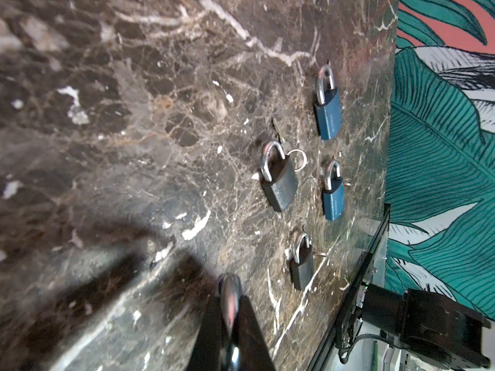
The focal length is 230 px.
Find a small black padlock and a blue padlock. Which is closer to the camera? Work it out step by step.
Small black padlock: at (303, 269), depth ≈ 21.4 cm
Blue padlock: at (334, 190), depth ≈ 25.0 cm
Depths: 21.4 < 25.0
Answer: small black padlock
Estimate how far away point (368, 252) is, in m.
0.481
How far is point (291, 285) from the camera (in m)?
0.225
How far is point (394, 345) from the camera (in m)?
0.355
